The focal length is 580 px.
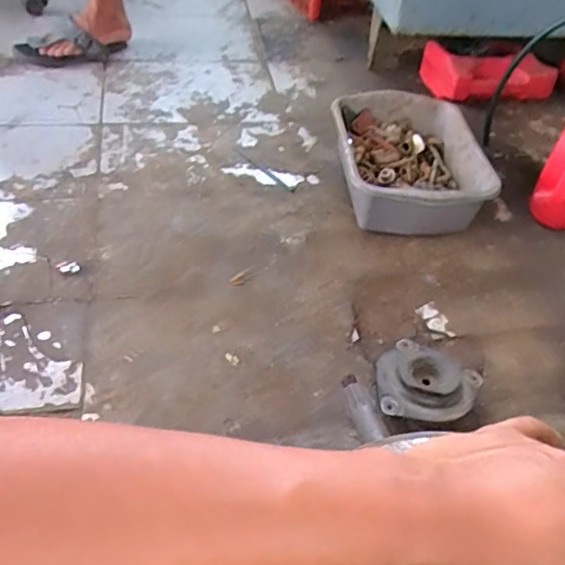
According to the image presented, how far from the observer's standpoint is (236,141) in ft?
3.742

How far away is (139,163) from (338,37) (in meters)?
0.608

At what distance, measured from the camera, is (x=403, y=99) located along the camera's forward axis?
1091 mm

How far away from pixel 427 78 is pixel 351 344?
28.62 inches

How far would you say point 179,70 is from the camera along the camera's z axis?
126.2 centimetres

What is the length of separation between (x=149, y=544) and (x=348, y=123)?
3.189ft

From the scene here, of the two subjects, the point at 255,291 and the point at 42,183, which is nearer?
the point at 255,291

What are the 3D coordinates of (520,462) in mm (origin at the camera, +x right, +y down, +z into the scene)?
(109, 83, 265)

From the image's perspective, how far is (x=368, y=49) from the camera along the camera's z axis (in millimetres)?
1271

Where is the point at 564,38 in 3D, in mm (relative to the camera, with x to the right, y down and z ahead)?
(569, -491, 1164)

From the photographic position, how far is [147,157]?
109.3 cm

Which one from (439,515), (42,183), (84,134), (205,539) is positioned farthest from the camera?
(84,134)

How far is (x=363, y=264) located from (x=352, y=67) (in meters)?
0.581

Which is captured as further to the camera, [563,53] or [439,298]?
[563,53]

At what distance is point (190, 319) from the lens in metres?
0.854

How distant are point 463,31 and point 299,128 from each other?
368 millimetres

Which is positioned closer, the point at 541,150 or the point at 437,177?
the point at 437,177

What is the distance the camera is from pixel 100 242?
93.7 cm

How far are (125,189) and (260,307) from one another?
357 millimetres

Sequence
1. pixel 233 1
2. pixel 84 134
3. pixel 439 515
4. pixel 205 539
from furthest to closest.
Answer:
pixel 233 1, pixel 84 134, pixel 439 515, pixel 205 539

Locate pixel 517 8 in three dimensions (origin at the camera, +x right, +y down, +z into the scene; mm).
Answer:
(445, -520, 1097)

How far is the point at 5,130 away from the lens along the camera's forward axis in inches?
42.04

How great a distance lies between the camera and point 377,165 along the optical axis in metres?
1.017
